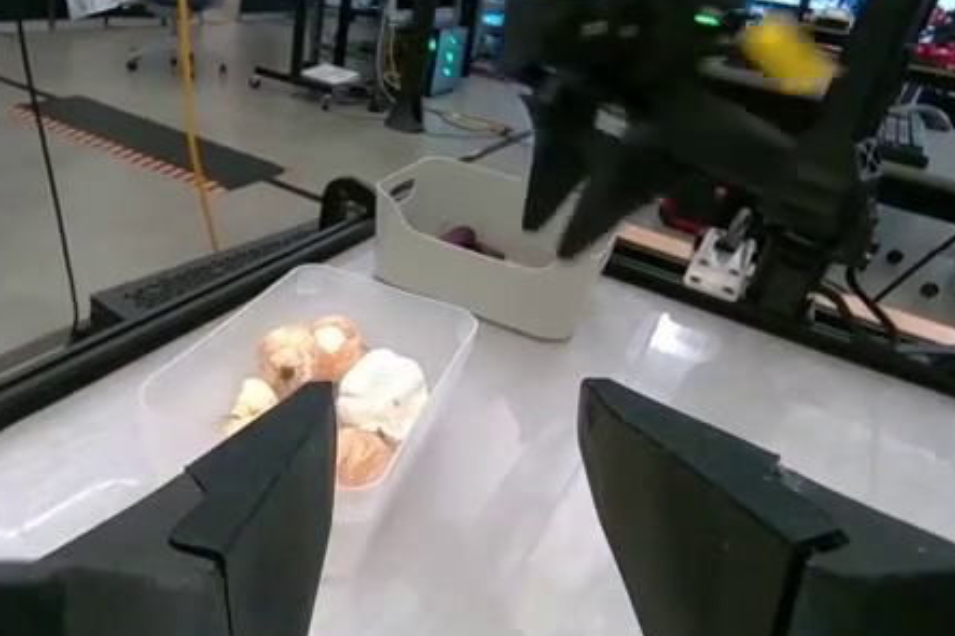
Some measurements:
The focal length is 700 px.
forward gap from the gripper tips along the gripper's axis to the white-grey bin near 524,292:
420 mm
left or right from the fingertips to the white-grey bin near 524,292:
right
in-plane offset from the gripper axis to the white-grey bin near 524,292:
right by 94 mm; down by 126 mm
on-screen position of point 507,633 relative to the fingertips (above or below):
below
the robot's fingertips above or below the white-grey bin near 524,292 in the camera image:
below
